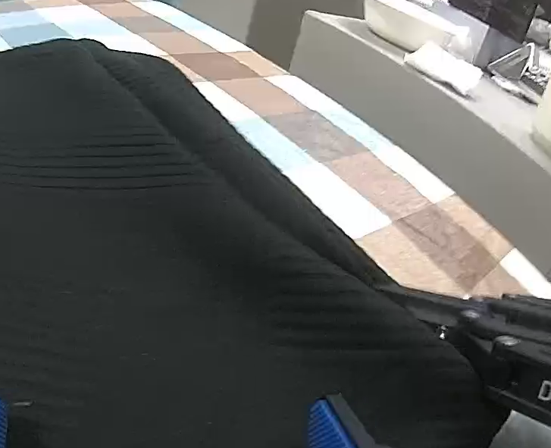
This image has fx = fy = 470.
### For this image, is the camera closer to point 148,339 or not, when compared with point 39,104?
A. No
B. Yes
B

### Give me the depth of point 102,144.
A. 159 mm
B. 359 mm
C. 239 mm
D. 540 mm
C

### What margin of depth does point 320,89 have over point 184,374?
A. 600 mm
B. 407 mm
B

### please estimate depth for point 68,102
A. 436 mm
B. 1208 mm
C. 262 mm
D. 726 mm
C

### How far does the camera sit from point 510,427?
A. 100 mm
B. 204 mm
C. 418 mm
B

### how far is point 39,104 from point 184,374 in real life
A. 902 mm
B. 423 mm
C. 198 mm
C

